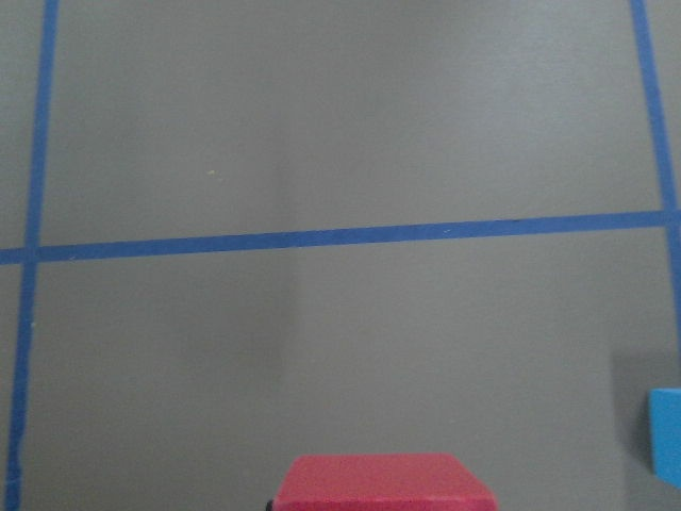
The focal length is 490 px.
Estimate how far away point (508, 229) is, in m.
0.305
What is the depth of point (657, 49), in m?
0.318
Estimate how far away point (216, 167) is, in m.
0.320
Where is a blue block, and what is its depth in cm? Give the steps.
Position in the image: (665, 399)
Opposite edges: (665, 389), (665, 480)
Span in pixels = 480 - 389 = 91 px
Real span ~ 5.0 cm
Depth = focal length * real span / span in pixels = 490 * 5.0 / 91 = 26.9 cm
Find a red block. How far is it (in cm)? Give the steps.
Position in the image: (358, 481)
Opposite edges: (283, 482), (480, 482)
Span in pixels = 480 - 283 = 197 px
Real span ~ 5.4 cm
Depth = focal length * real span / span in pixels = 490 * 5.4 / 197 = 13.4 cm
